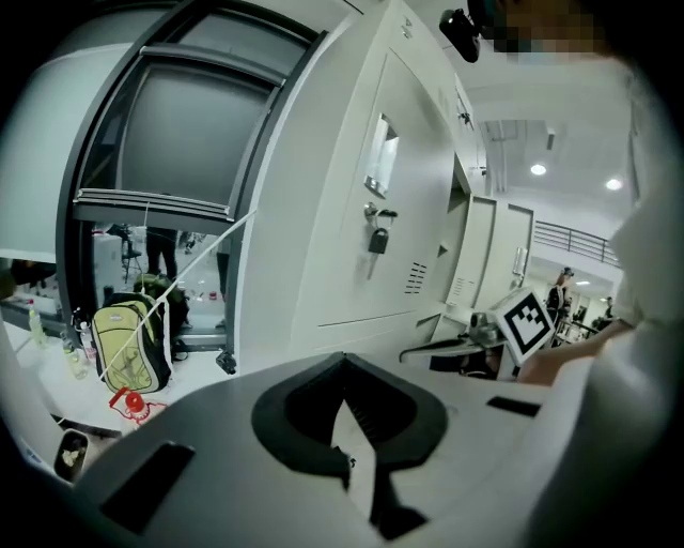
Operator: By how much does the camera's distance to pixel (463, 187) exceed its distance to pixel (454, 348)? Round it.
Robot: 29 centimetres
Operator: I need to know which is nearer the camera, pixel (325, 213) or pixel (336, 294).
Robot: pixel (325, 213)
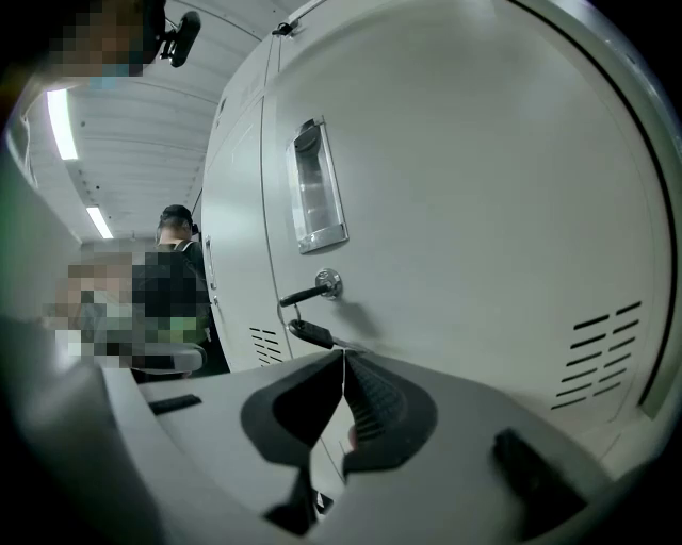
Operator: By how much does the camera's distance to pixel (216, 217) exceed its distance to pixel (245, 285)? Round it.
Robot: 5 centimetres
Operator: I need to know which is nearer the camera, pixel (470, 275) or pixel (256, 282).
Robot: pixel (470, 275)
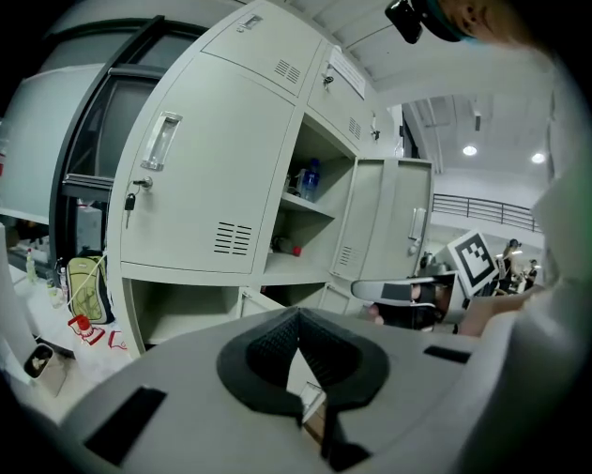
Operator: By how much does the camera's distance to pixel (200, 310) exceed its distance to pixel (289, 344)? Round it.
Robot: 34 centimetres
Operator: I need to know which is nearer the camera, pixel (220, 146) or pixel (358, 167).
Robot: pixel (220, 146)
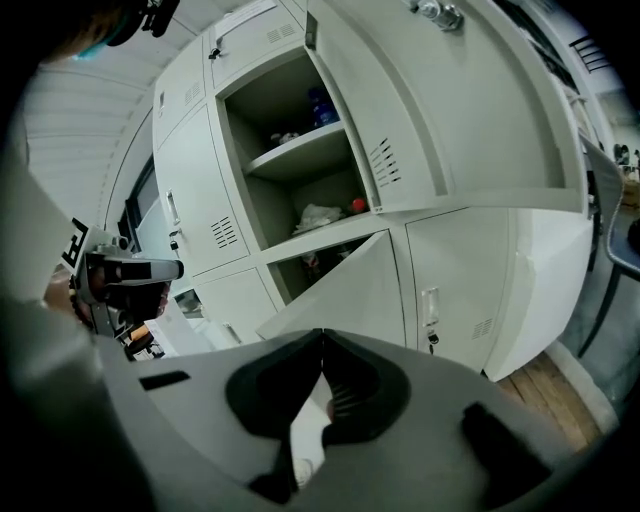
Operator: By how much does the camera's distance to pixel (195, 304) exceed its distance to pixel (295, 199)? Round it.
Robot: 139 centimetres
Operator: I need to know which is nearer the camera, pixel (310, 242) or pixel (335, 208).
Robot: pixel (310, 242)
